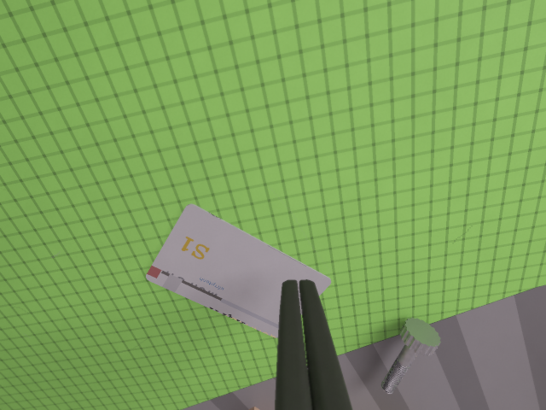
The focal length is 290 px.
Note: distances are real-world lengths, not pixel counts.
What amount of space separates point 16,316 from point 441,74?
0.249 metres

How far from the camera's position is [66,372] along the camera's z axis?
0.192 m

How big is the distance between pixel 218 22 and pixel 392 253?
0.129 metres

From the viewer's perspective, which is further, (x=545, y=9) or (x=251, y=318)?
(x=251, y=318)

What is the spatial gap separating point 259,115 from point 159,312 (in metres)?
0.124

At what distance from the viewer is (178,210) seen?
0.140 metres

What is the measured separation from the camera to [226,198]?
0.450 ft

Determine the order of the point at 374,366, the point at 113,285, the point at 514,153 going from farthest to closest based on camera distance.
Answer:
1. the point at 374,366
2. the point at 113,285
3. the point at 514,153

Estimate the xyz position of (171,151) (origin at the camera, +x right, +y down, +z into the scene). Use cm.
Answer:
(-4.4, -2.3, 12.7)

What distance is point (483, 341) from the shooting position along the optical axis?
0.180m

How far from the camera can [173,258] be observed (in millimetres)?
151

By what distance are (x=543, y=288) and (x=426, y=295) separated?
2.46 inches

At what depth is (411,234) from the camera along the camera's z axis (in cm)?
14.6

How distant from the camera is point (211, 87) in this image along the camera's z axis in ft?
0.379

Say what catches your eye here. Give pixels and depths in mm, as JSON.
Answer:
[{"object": "card", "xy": [228, 270], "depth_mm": 155}, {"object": "bolt", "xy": [415, 343], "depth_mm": 156}]

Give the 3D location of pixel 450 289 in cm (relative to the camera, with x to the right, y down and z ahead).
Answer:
(9.8, 4.7, 16.2)

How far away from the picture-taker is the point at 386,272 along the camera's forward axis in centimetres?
15.6
